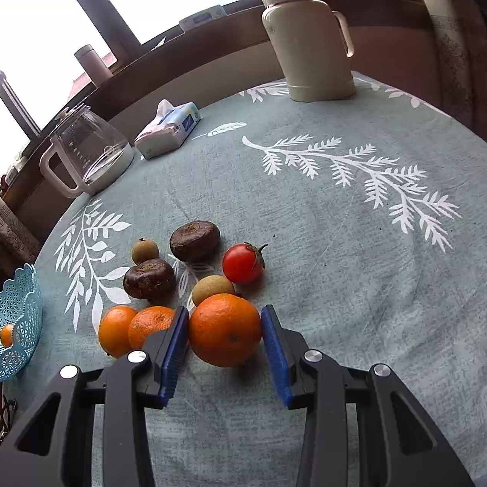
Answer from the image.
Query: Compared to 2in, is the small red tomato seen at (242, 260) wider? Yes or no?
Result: No
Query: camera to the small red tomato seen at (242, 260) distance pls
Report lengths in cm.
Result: 15.3cm
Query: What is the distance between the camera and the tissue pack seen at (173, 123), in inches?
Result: 14.7in
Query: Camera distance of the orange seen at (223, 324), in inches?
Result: 4.3in
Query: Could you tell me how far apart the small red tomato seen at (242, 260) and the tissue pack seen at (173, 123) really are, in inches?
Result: 13.5in
